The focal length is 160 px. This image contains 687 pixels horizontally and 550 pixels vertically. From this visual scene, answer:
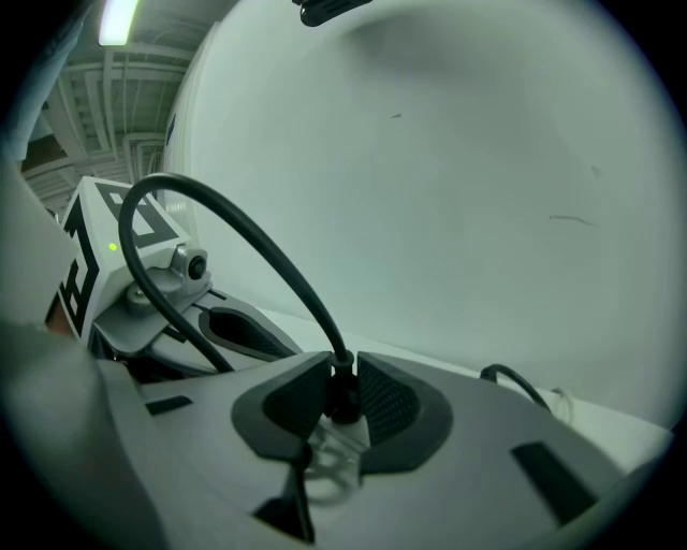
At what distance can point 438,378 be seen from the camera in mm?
62

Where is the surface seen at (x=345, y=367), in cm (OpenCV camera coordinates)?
(0.0, 6.1, 9.5)

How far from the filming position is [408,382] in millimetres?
60

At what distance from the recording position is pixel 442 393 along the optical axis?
0.051 m

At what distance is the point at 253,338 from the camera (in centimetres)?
11.6

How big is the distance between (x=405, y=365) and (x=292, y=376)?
0.190ft

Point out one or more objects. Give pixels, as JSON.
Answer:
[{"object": "thin black rubber cord", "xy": [246, 232]}]

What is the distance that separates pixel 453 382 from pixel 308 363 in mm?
76

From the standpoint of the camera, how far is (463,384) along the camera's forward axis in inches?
2.16

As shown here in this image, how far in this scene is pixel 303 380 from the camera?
7.1cm

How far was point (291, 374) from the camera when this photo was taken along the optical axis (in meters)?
0.071

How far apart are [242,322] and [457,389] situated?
0.144 meters

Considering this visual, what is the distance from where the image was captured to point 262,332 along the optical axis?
0.116m

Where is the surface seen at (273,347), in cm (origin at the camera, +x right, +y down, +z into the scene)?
(-5.6, 5.8, 11.3)
